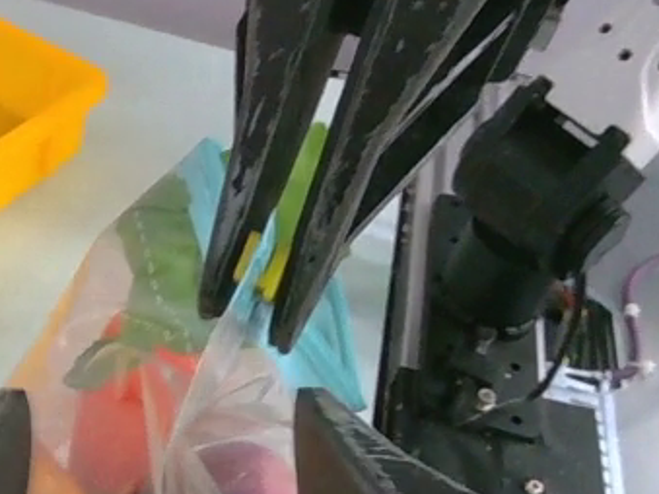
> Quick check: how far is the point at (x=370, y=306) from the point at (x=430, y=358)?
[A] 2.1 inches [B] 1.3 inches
[A]
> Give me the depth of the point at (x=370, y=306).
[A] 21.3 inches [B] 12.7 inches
[A]
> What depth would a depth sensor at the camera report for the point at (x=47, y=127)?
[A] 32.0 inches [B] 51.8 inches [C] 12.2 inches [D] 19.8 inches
[D]
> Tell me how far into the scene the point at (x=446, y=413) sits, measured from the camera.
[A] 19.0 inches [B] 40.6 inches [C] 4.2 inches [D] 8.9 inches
[A]
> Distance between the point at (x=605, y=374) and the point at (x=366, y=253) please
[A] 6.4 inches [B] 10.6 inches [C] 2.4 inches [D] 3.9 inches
[A]
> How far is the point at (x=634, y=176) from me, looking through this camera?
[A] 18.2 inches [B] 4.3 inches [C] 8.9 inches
[A]
